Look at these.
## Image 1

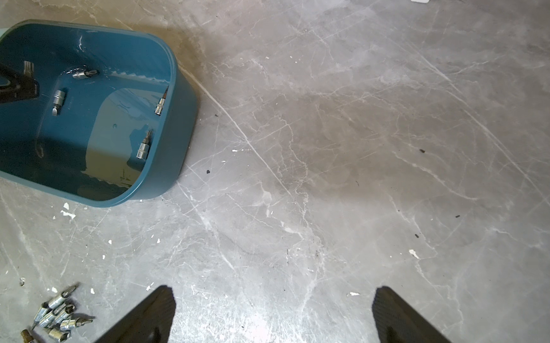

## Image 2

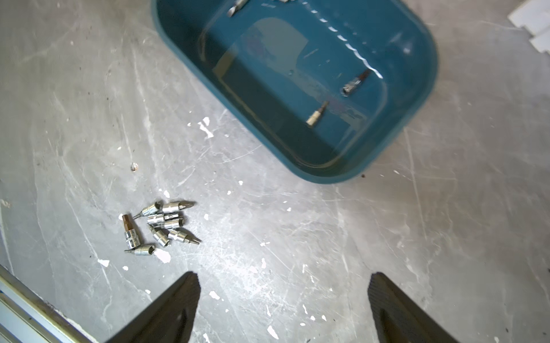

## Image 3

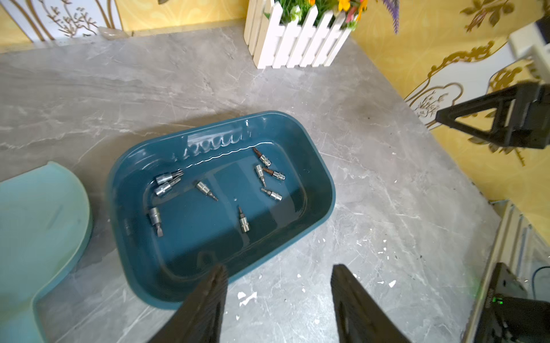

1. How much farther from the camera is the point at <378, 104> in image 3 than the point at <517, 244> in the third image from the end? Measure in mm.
293 millimetres
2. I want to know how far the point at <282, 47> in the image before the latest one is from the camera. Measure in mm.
about 235 millimetres
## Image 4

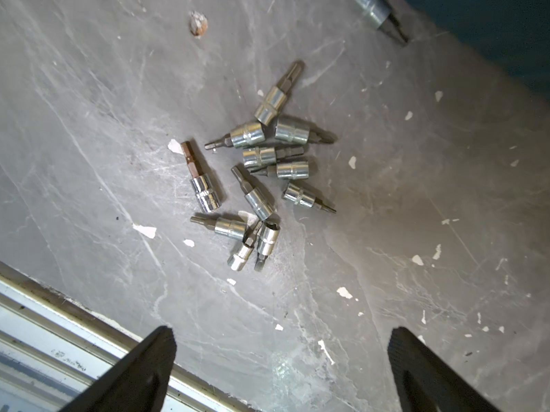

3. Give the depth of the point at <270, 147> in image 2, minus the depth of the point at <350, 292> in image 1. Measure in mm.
-46 millimetres
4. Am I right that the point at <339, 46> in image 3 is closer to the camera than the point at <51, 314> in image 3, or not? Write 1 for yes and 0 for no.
0
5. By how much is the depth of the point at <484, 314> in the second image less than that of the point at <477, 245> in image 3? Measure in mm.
196 millimetres
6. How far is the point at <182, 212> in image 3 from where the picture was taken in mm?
about 254 millimetres
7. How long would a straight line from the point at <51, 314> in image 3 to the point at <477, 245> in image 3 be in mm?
about 694 millimetres
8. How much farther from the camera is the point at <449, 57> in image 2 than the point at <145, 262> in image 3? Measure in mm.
33 millimetres
